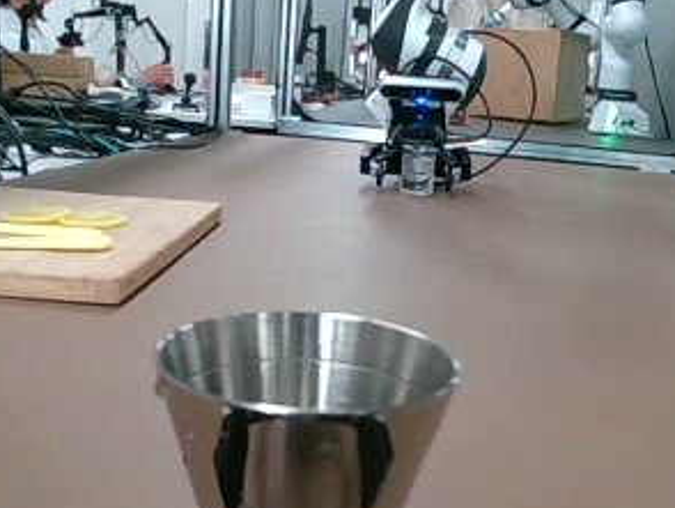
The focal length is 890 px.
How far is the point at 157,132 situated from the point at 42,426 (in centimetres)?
135.9

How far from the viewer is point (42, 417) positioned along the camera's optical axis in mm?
388

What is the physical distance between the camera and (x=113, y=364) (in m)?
0.46

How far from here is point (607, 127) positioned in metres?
2.90

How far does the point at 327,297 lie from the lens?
24.69 inches

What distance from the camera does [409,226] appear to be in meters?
0.95

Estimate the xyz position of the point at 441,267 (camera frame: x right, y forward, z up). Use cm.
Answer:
(8.8, 75.2, -1.3)

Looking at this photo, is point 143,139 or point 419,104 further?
point 143,139

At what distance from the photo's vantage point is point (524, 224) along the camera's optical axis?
3.371 ft

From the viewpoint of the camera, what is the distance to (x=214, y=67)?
1883 mm

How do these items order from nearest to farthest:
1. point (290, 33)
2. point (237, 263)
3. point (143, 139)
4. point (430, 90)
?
point (237, 263), point (430, 90), point (143, 139), point (290, 33)

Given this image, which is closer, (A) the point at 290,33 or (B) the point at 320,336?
(B) the point at 320,336

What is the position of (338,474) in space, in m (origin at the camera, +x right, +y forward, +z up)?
(0.000, 0.130, -0.033)

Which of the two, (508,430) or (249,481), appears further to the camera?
(508,430)

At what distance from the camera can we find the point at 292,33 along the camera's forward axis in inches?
97.98

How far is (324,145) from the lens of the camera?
1.81m

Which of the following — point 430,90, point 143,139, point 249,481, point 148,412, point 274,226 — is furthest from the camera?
point 143,139

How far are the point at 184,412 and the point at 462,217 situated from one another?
91.5 cm

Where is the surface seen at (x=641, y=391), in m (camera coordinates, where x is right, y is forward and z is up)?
(0.167, 0.481, -0.076)

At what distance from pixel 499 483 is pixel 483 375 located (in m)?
0.14

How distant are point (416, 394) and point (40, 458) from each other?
0.25 meters

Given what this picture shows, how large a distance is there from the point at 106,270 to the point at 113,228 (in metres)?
0.15

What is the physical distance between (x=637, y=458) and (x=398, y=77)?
868 mm
